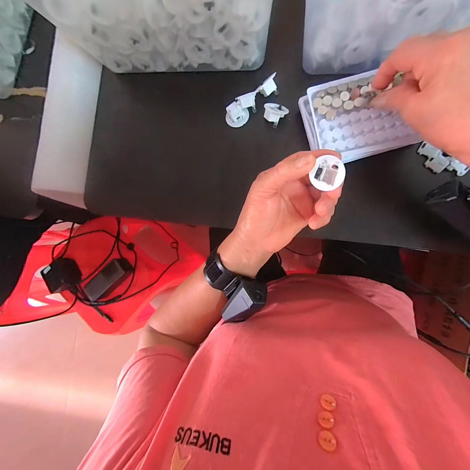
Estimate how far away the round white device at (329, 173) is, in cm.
20.3
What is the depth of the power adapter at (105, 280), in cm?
59.5
